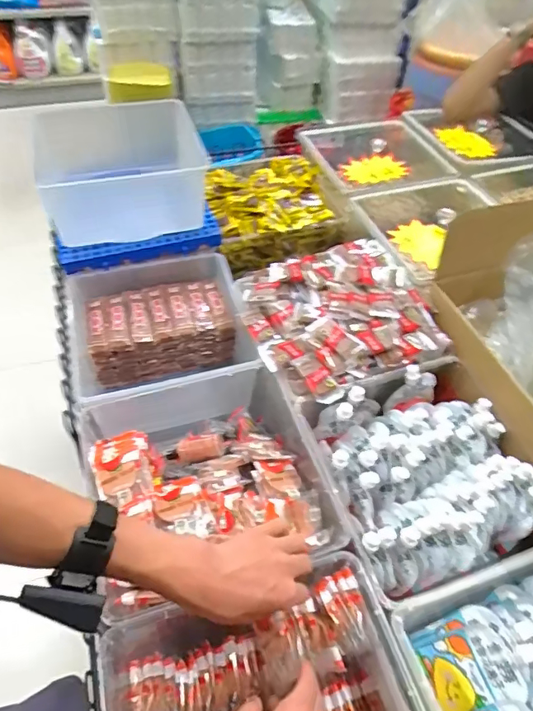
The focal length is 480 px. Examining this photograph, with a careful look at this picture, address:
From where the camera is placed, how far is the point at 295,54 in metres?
2.121

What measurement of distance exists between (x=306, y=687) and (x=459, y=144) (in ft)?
3.850

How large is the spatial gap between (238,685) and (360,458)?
305 millimetres

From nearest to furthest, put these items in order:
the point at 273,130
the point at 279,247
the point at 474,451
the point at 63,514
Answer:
the point at 63,514 → the point at 474,451 → the point at 279,247 → the point at 273,130

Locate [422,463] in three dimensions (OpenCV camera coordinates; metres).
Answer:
(0.221, 0.153, 0.680)

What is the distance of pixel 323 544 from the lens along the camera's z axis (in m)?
0.571

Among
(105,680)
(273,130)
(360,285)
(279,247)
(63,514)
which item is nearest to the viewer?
(63,514)

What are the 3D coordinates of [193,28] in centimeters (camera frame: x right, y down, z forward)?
(-26.5, -118.6, 174.8)

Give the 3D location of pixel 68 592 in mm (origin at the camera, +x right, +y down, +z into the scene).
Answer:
(-171, 204, 415)

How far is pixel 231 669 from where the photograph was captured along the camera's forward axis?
0.551 m

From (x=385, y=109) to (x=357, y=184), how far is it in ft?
4.664

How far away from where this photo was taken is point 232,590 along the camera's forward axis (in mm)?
456

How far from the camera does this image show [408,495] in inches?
26.29

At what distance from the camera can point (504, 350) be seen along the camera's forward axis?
0.804m

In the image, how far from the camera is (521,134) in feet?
4.625

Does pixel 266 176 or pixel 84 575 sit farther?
pixel 266 176

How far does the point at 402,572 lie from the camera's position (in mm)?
590

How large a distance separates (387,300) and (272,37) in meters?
1.703

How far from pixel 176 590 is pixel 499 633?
1.277 feet

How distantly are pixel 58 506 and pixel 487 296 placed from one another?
0.774 metres

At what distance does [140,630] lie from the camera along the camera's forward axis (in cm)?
55.9

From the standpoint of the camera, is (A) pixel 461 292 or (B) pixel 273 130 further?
(B) pixel 273 130

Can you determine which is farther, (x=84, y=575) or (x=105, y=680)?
(x=105, y=680)
